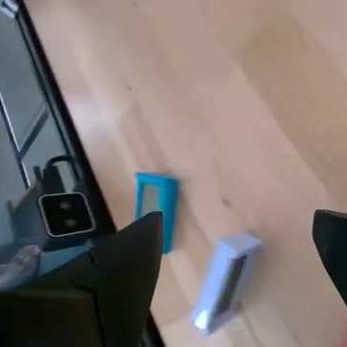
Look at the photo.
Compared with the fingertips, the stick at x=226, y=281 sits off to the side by 0.1 inches left.
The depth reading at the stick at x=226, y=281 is 7.5 inches.
